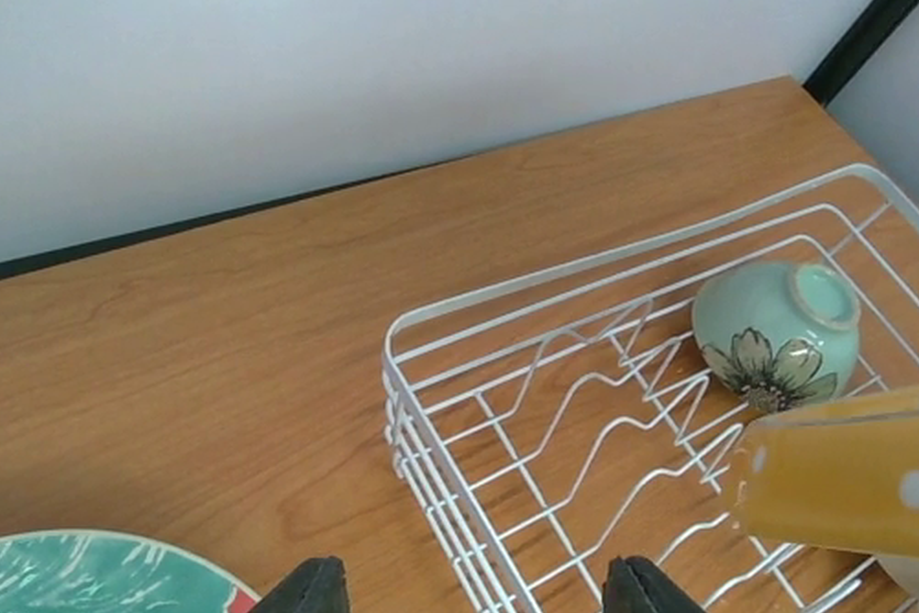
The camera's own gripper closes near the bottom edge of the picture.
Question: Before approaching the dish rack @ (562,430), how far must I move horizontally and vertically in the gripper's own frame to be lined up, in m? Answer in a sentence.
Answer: The alignment correction needed for the dish rack @ (562,430) in the gripper's frame is 0.057m to the right and 0.168m down.

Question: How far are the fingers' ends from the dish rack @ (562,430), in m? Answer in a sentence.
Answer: The straight-line distance between the gripper tips and the dish rack is 0.361m.

